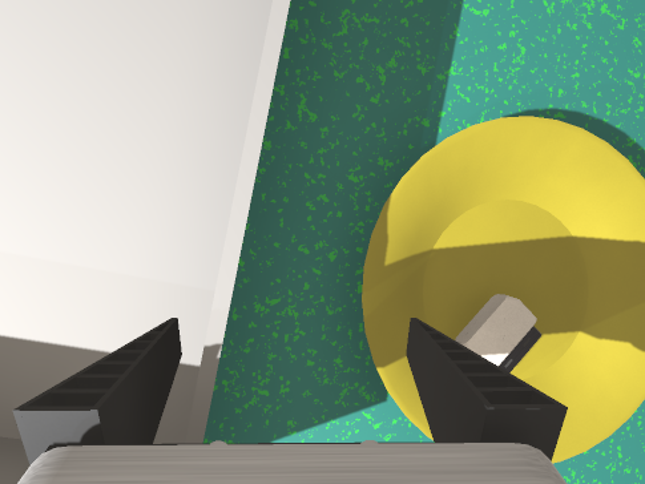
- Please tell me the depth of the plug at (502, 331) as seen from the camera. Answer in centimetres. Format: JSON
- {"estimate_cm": 19.1}
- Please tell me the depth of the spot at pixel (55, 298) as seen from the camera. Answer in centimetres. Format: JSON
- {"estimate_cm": 16.6}
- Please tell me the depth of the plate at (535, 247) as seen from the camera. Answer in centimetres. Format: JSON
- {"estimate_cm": 21.1}
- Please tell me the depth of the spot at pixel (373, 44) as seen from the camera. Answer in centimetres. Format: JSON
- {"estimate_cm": 20.4}
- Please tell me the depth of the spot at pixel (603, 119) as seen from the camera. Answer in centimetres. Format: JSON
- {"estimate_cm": 22.8}
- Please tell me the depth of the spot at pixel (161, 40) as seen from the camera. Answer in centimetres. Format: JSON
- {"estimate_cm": 18.1}
